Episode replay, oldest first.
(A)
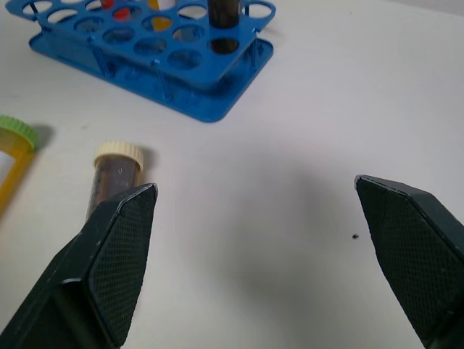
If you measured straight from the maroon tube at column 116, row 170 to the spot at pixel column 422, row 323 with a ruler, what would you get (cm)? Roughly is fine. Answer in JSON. {"result_cm": 18}
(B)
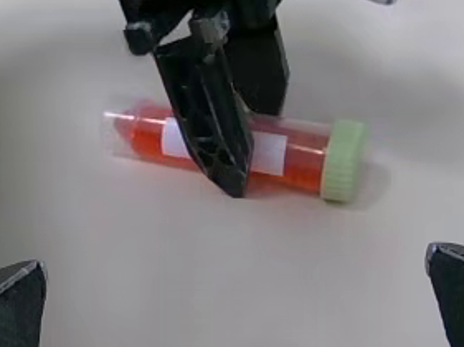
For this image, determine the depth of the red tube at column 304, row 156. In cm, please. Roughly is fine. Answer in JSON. {"result_cm": 27}
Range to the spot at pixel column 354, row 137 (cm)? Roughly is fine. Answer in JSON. {"result_cm": 27}
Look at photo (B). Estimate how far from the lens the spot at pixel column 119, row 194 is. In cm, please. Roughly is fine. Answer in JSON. {"result_cm": 28}
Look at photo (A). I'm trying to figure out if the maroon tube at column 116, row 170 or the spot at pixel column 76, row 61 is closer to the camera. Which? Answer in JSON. {"result": "maroon tube at column 116, row 170"}
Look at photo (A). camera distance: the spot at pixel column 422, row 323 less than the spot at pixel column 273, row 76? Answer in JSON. {"result": true}
